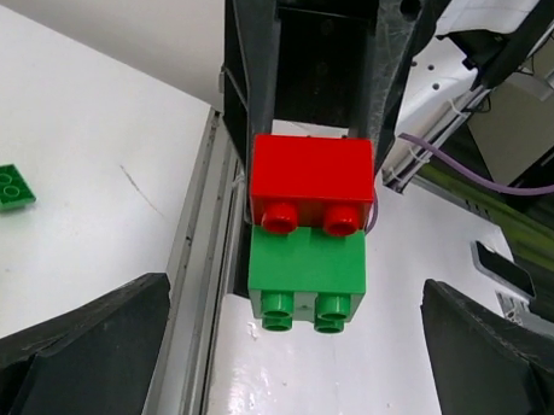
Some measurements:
whats closer to the camera the point at (307, 222) or the point at (51, 98) Answer: the point at (307, 222)
please estimate depth for the green brick at (305, 275)
(Unit: inches) Answer: 5.1 inches
Work out whether the point at (343, 349) or the point at (331, 41) is the more distant one. Answer: the point at (343, 349)
